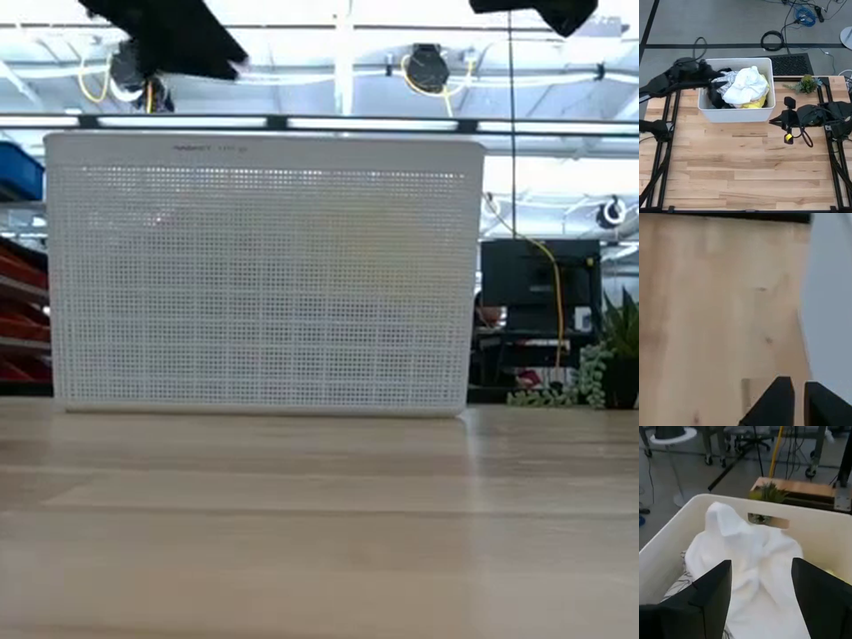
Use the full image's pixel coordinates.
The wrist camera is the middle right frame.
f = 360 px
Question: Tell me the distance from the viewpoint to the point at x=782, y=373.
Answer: Around 442 millimetres.

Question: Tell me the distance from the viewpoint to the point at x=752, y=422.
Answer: Around 75 millimetres.

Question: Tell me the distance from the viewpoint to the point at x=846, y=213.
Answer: Around 306 millimetres.

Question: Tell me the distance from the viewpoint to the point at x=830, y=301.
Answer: Around 363 millimetres.

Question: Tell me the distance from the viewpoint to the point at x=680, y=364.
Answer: Around 437 millimetres.

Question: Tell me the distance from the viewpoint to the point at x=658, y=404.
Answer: Around 400 millimetres.

